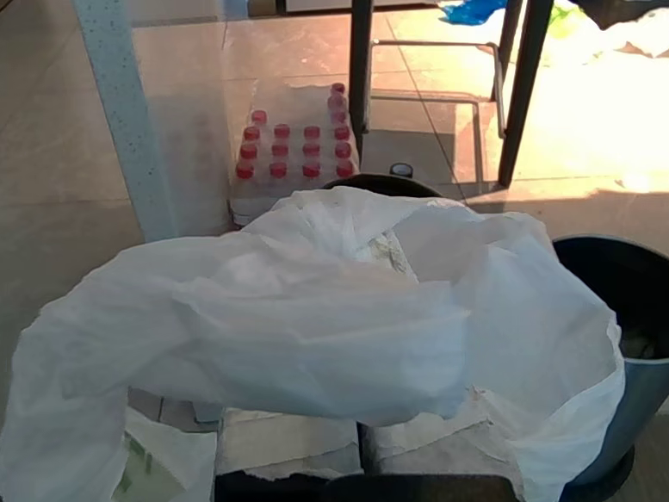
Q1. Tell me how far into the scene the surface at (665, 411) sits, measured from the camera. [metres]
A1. 0.910 m

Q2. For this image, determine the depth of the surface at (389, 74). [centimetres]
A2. 176.7 cm

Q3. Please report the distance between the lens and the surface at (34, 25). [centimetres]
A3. 212.0 cm

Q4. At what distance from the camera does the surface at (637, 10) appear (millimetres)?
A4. 1955 mm

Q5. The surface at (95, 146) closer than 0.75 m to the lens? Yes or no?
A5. no

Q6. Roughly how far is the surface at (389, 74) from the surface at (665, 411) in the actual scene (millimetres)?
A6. 1225 mm

